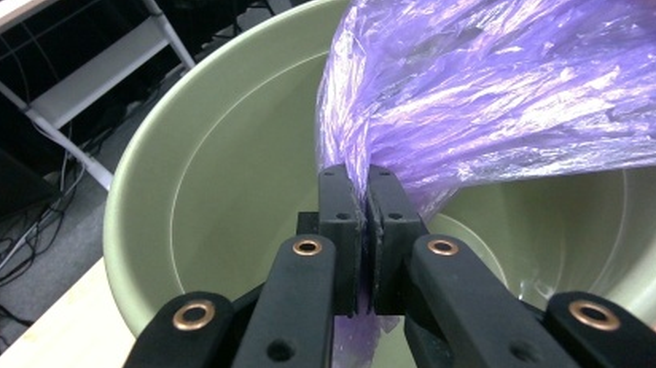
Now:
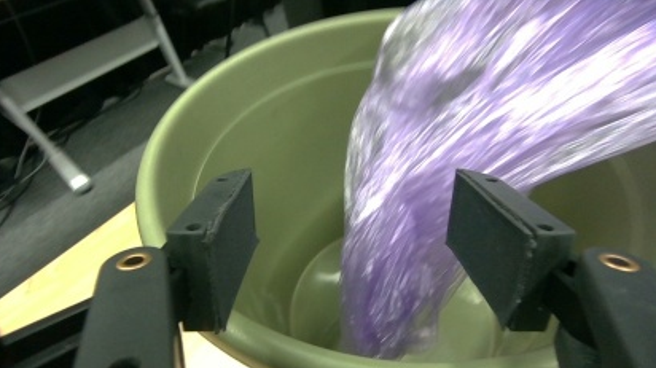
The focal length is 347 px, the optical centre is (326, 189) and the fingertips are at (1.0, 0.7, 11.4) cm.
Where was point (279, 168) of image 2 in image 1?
[269, 166]
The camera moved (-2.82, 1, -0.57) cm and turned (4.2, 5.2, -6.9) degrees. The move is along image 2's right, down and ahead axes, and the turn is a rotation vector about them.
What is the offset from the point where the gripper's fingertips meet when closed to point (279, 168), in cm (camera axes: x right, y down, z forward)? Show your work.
Match in image 1: (269, 166)
Lens distortion: small
With the camera's turn undone = (269, 166) rotated by (-4.2, -5.2, 6.9) degrees = (238, 183)
Disparity in x = 238 − 279 = -41 px
Pixels from centre = 238 − 326 = -88 px
Depth = (focal length × move right − pixels from centre × move ahead) ÷ disparity = (347 × (-2.82) − (-88) × (-0.57)) ÷ (-41) = (-978.54 − 50.16) ÷ (-41) = -1028.7 ÷ (-41) = 25.1 cm
Right of the camera = (x − centre x) × depth ÷ focal length = (279 − 326) × 25.1 ÷ 347 = -3.4 cm
Down from the camera = (y − centre y) × depth ÷ focal length = (168 − 189) × 25.1 ÷ 347 = -1.5 cm
Offset = (right, down, depth) − fingertips = (-3.4, -1.5, 25.1) − (1.0, 0.7, 11.4) = (-4.4, -2.2, 13.7) cm
Is that point where the fingertips would close? no
